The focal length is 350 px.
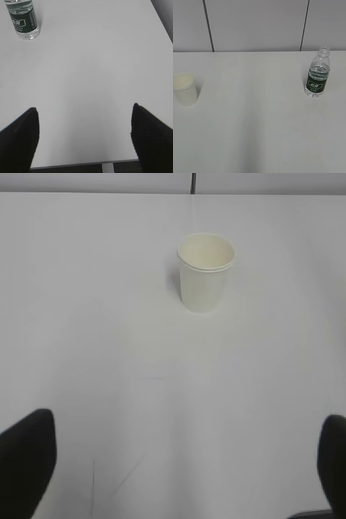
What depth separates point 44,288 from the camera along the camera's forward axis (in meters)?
0.486

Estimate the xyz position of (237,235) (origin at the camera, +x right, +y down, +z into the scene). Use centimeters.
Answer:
(10.8, -18.5, 58.6)

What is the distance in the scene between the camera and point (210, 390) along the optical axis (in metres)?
0.392

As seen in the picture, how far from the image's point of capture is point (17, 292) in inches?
18.82

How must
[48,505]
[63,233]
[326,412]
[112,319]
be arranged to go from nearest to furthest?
[48,505], [326,412], [112,319], [63,233]

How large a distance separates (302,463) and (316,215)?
0.475 m

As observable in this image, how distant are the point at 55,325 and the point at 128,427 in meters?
0.168

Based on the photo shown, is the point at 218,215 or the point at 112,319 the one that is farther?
the point at 218,215

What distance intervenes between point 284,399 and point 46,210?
0.493m

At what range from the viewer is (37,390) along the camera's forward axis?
0.386 m

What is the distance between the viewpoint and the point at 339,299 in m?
0.493

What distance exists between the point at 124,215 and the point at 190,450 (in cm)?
42.9

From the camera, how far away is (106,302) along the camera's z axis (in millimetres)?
473

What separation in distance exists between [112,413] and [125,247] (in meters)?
0.288

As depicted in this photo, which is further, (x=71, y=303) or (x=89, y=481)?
(x=71, y=303)

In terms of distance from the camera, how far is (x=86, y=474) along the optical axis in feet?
1.091

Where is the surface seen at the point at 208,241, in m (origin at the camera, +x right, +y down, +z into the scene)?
(0.045, -0.133, 0.446)

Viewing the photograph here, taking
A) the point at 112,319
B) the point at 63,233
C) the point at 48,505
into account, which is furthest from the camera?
the point at 63,233

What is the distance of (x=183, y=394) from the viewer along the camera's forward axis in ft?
1.272

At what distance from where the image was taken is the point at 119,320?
1.486 feet

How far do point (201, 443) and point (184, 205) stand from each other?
45.3 cm

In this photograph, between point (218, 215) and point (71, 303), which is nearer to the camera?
point (71, 303)

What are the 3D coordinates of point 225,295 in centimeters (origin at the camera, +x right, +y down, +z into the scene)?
(7.3, -7.0, 49.0)
